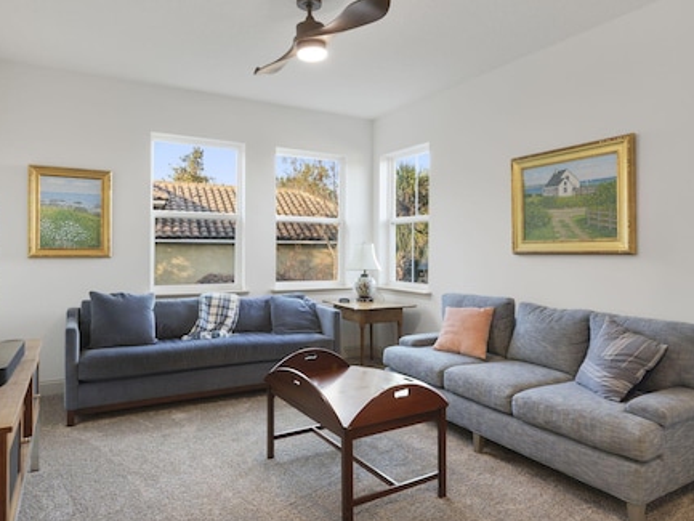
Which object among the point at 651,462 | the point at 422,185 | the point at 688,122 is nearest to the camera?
the point at 651,462

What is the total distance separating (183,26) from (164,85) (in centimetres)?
135

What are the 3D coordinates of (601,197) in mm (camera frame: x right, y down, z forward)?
(1650, -407, 3219)

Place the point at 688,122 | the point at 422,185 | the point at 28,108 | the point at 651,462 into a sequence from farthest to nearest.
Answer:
the point at 422,185
the point at 28,108
the point at 688,122
the point at 651,462

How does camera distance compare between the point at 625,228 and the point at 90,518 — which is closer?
the point at 90,518

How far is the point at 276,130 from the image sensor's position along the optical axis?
506 centimetres

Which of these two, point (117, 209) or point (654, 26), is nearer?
point (654, 26)

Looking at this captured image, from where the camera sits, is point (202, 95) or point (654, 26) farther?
point (202, 95)

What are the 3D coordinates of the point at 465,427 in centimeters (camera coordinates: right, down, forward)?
(73, 103, 310)

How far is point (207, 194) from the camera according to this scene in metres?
4.85

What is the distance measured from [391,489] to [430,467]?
1.85 feet

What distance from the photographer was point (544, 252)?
359cm

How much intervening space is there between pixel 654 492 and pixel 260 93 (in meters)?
4.19

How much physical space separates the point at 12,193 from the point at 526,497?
13.8ft

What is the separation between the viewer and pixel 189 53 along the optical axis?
3.73 metres

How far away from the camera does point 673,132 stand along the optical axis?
2834mm

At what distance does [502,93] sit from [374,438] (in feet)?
9.13

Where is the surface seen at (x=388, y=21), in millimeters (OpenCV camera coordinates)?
(268, -1535, 3177)

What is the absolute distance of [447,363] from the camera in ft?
11.1

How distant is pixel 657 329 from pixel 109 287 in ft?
13.4

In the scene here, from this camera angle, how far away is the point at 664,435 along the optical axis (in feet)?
7.32

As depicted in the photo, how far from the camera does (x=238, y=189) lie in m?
4.98

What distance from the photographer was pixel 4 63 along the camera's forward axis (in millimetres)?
3917
